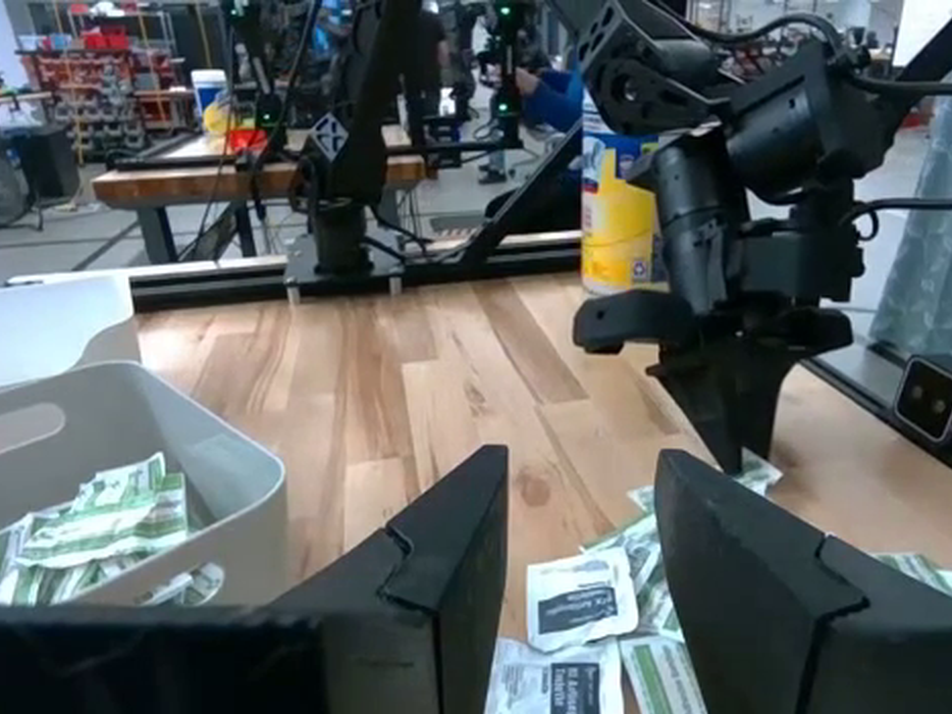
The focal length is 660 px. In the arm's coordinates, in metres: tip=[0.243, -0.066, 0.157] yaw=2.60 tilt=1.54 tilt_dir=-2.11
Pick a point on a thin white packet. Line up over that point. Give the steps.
Thin white packet: pixel (657, 661)
Going straight down, the gripper lands: below the image
Gap right in the image ≈ 0.036 m
Gap up in the image ≈ 0.108 m
Image right, in the arm's axes = (cos(yaw), sin(yaw)) = (cos(2.60), sin(2.60)) = (-0.857, 0.516)
Image up, in the arm's axes = (-sin(yaw), cos(yaw)) = (-0.516, -0.857)
Move = gap right * image right + gap up * image up = 0.036 * (-0.857, 0.516) + 0.108 * (-0.516, -0.857) = (-0.087, -0.074) m
Target = tip + move = (0.243, -0.066) + (-0.087, -0.074) = (0.156, -0.140) m
Length of the move = sqrt((-0.087)^2 + (-0.074)^2) = 0.114 m
Lined up before moving (within 0.02 m)? 0.114 >= 0.02, so no
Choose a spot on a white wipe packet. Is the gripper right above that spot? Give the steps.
White wipe packet: pixel (579, 588)
Going straight down, the gripper lands: below the image
Gap right in the image ≈ 0.007 m
Gap up in the image ≈ 0.149 m
Image right, in the arm's axes = (cos(yaw), sin(yaw)) = (cos(2.60), sin(2.60)) = (-0.857, 0.516)
Image up, in the arm's axes = (-sin(yaw), cos(yaw)) = (-0.516, -0.857)
Move = gap right * image right + gap up * image up = 0.007 * (-0.857, 0.516) + 0.149 * (-0.516, -0.857) = (-0.083, -0.124) m
Target = tip + move = (0.243, -0.066) + (-0.083, -0.124) = (0.160, -0.190) m
Length of the move = sqrt((-0.083)^2 + (-0.124)^2) = 0.149 m
Lined up (within 0.02 m)? 0.149 >= 0.02, so no
